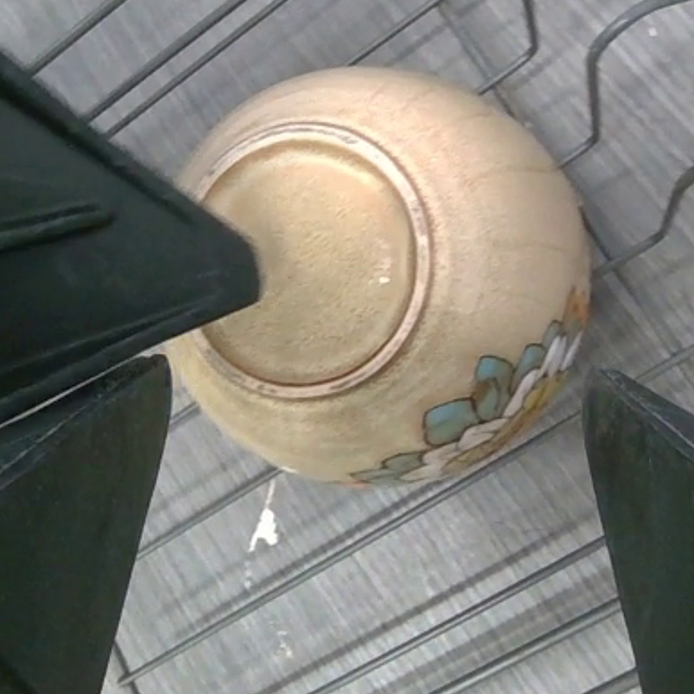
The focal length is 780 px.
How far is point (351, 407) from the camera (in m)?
0.16
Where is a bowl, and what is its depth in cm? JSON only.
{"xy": [383, 373], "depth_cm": 15.7}
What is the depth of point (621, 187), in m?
0.23
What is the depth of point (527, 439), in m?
0.23
